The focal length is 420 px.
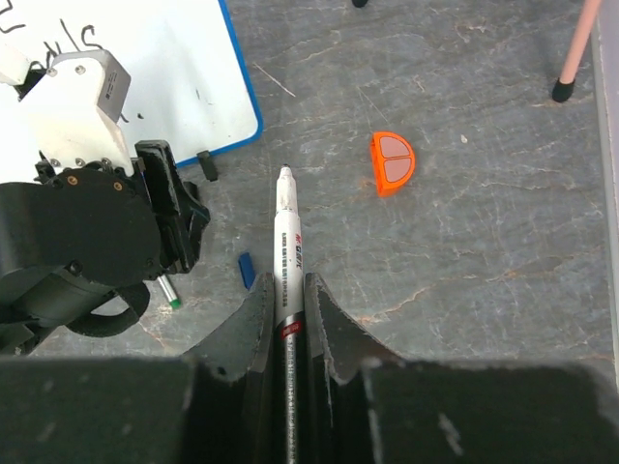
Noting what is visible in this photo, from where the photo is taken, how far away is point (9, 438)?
0.096ft

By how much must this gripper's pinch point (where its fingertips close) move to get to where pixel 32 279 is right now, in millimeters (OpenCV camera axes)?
(-99, 0, 5)

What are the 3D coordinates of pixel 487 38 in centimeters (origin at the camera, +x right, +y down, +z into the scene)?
(21.5, -23.4, 50.7)

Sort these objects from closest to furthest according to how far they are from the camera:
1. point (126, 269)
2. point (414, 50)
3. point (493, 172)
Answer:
point (126, 269)
point (493, 172)
point (414, 50)

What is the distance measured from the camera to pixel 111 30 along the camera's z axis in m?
0.37

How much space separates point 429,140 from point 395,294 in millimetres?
180

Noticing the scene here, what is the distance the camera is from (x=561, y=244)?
0.45 meters

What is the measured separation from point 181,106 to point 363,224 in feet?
0.74

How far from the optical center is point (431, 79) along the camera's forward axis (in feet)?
1.62

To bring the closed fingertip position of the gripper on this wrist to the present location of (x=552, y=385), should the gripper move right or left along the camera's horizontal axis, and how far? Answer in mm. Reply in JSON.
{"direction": "right", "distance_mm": 25}

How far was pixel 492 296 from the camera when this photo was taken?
43.8cm

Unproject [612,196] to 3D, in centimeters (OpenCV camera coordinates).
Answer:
(33.2, -3.9, 46.3)

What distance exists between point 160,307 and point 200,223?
13.1cm

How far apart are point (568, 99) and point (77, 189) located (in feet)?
1.72

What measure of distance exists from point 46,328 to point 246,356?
0.569 ft

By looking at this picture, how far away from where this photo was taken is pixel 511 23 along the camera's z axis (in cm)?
51.1

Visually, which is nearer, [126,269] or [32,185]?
[32,185]

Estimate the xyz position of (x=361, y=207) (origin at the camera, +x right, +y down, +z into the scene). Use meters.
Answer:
(0.057, -0.027, 0.460)

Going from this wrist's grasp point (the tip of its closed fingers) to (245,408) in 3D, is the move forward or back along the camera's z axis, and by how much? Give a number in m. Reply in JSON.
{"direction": "back", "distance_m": 0.103}

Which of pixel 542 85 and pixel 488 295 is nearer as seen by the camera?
pixel 488 295

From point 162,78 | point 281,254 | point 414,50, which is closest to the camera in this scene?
point 281,254

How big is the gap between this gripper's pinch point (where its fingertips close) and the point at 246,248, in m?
0.31

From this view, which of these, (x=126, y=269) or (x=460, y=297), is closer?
(x=126, y=269)

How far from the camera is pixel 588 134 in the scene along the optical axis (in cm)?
47.8

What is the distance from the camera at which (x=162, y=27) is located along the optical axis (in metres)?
0.38

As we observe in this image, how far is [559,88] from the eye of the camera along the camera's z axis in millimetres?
472

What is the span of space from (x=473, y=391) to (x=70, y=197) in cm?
17.6
